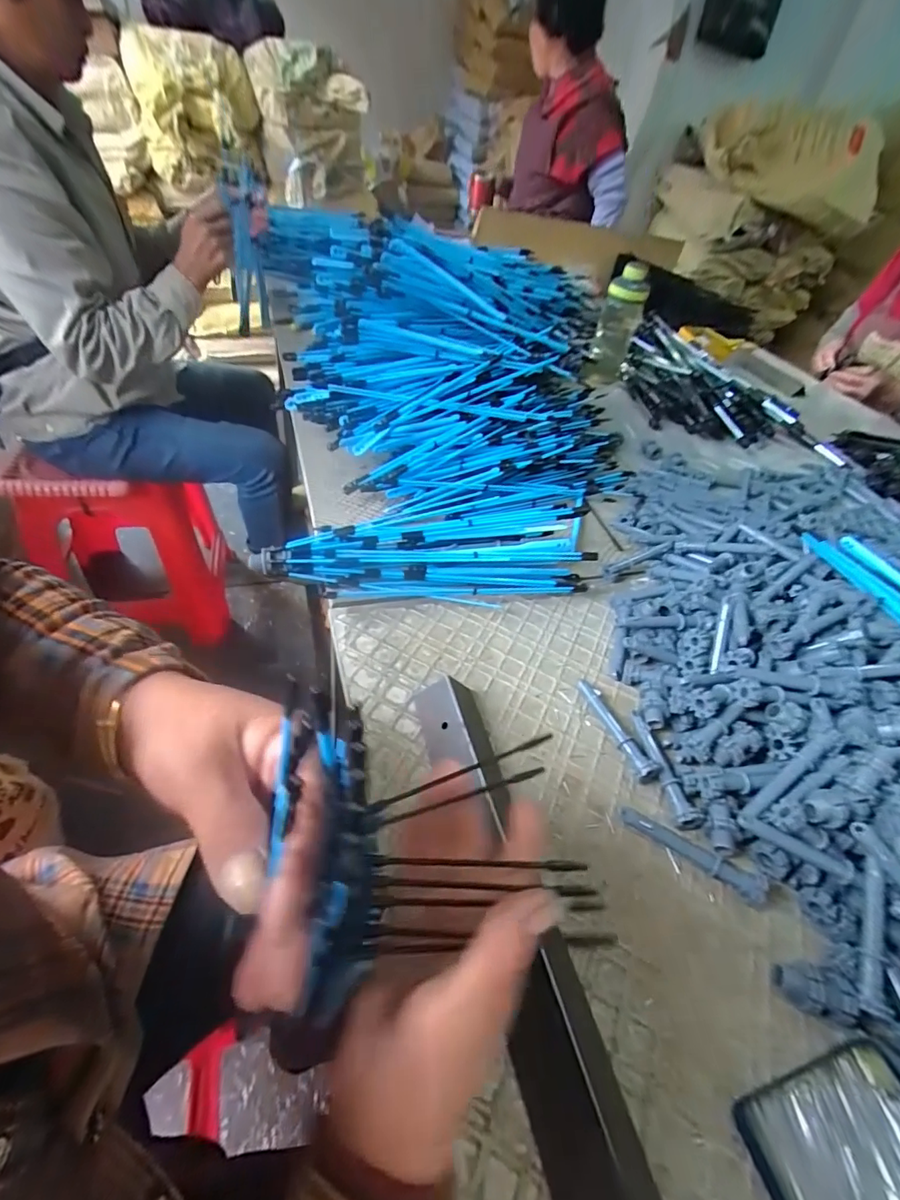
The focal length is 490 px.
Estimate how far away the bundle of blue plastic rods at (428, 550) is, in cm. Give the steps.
Endpoints: (265, 570), (593, 557)
Real size ≈ 31.9 cm
Apparent size = √((593 - 265)² + (570 - 557)²) = 328 px
Depth = focal length × real size / apparent size = 490 × 31.9 / 328 = 47.7 cm
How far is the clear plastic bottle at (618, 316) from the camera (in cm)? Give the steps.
Endpoints: (637, 260), (599, 385)
Real size ≈ 24.6 cm
Apparent size = √((637 - 599)² + (385 - 260)²) = 131 px
Depth = focal length × real size / apparent size = 490 × 24.6 / 131 = 92.0 cm
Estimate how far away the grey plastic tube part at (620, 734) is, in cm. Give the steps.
Endpoints: (583, 680), (652, 781)
Real size ≈ 10.0 cm
Apparent size = √((652 - 583)² + (781 - 680)²) = 122 px
Depth = focal length × real size / apparent size = 490 × 10.0 / 122 = 40.2 cm
